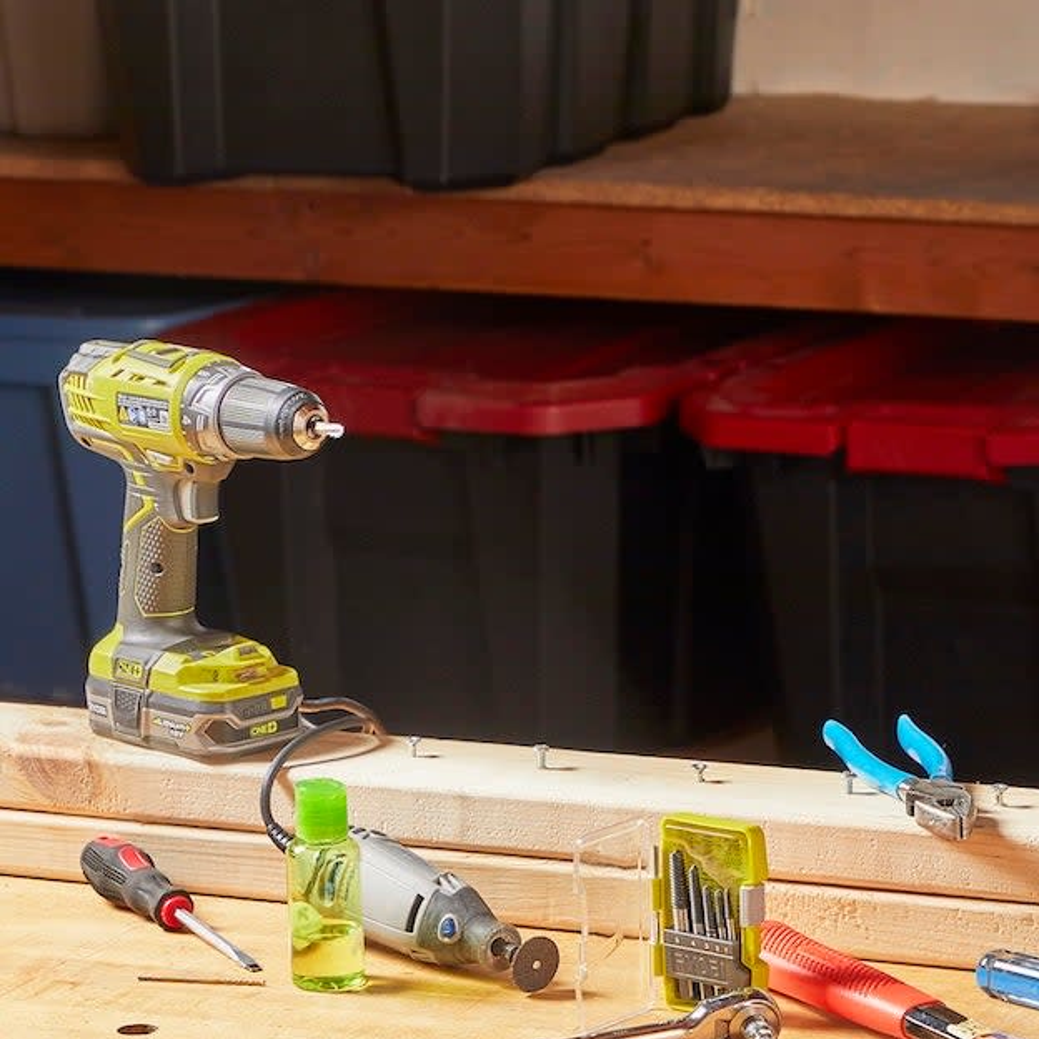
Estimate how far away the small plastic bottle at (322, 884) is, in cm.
333.2
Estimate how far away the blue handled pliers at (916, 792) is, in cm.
341.1
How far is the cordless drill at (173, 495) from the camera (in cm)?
352.5
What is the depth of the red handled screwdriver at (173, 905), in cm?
343.7
